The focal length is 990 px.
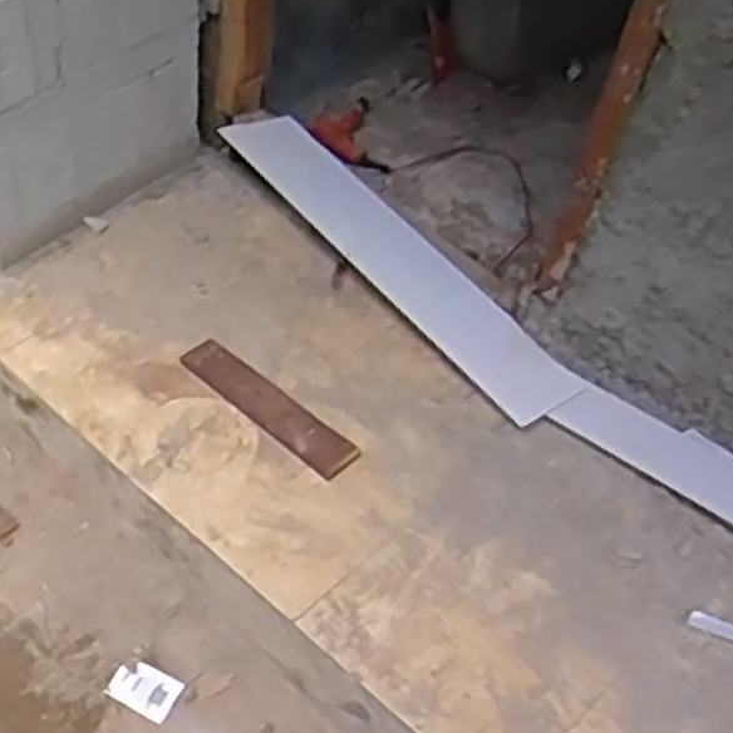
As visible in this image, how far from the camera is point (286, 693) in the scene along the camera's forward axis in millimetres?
1609

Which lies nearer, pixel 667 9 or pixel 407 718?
pixel 407 718

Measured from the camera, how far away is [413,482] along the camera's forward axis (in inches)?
72.16

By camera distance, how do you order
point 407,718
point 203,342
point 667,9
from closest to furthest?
point 407,718, point 667,9, point 203,342

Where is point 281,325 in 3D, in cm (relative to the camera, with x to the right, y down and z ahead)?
(-18.2, -8.3, 209.9)

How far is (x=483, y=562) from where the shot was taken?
1722 mm

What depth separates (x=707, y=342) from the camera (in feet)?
6.437

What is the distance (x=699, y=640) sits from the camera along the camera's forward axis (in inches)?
66.62

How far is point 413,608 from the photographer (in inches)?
64.35

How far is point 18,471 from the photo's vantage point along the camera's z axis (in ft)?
6.001

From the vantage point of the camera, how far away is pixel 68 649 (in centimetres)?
163.6

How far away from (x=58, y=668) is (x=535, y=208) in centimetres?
164.7

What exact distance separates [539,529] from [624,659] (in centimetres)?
27.0

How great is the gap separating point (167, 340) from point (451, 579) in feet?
2.472

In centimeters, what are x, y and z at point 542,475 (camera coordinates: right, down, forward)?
(31.6, 20.5, 189.8)

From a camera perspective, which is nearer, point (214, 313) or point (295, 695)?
point (295, 695)

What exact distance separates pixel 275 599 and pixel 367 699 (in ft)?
0.710

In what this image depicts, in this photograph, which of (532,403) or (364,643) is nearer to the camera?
(364,643)

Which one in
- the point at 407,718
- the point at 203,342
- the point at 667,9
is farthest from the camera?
the point at 203,342

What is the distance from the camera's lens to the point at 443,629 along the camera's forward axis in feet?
5.280

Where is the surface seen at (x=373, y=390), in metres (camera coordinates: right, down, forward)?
(0.008, 0.051, 1.958)

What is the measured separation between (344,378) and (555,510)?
18.32 inches

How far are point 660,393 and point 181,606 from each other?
3.362 feet
